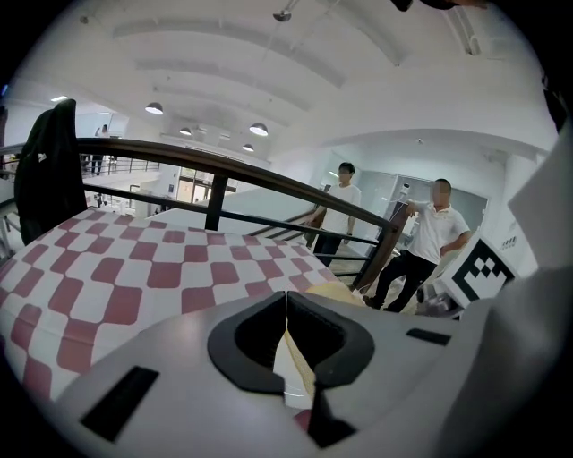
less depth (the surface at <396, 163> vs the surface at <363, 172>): the surface at <396, 163>
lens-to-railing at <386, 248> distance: 4 feet
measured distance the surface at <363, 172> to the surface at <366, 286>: 12 feet
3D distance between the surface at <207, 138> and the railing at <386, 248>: 23 feet
